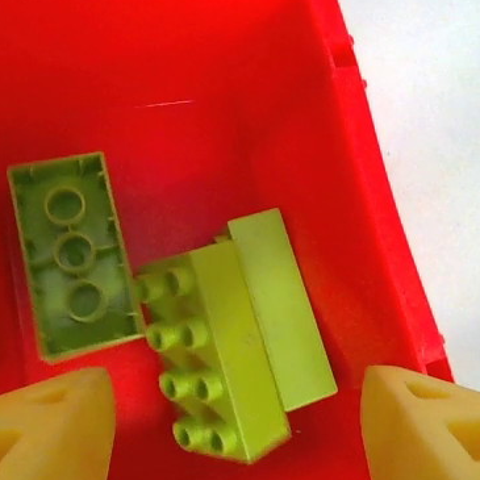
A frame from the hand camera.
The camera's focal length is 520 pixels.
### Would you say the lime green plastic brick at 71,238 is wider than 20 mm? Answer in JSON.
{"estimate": true}

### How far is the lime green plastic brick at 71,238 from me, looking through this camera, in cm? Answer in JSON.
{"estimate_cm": 17}

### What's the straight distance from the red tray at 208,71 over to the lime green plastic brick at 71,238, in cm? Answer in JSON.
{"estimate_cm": 8}

